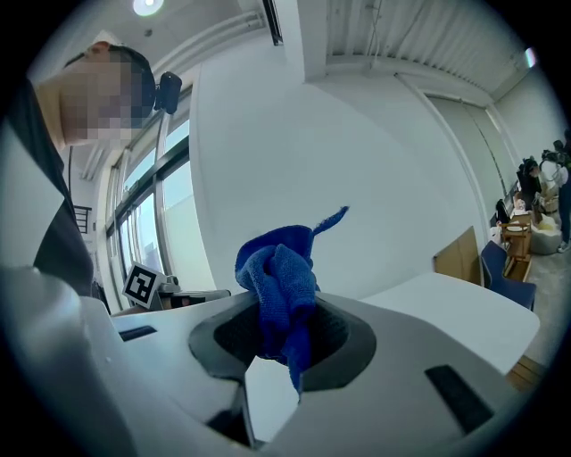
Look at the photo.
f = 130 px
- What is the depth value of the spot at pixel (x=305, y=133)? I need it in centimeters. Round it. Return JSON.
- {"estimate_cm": 81}
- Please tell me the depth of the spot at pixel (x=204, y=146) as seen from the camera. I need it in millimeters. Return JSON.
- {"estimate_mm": 925}
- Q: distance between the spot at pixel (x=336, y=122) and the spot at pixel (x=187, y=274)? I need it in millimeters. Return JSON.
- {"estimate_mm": 1978}
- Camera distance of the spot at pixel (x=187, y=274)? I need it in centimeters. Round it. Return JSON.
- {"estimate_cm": 125}
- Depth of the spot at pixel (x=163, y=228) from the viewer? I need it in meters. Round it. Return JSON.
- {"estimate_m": 1.33}
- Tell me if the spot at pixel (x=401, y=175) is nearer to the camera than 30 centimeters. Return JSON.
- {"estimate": false}
